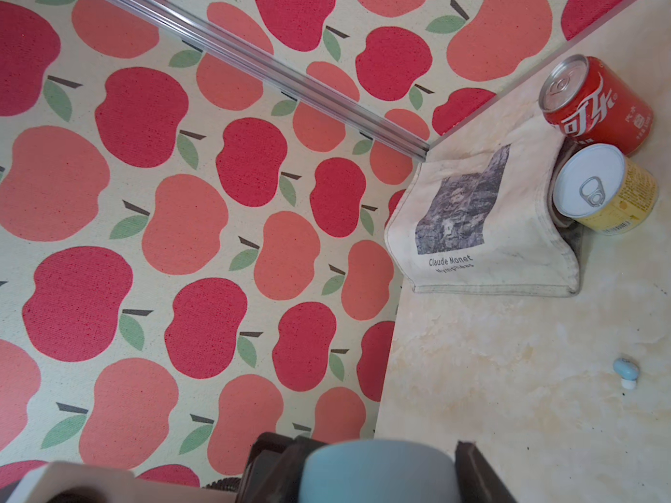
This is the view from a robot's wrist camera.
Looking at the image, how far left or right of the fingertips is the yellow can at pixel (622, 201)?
right by 24.1 cm
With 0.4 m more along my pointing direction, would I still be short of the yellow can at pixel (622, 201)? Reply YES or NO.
NO
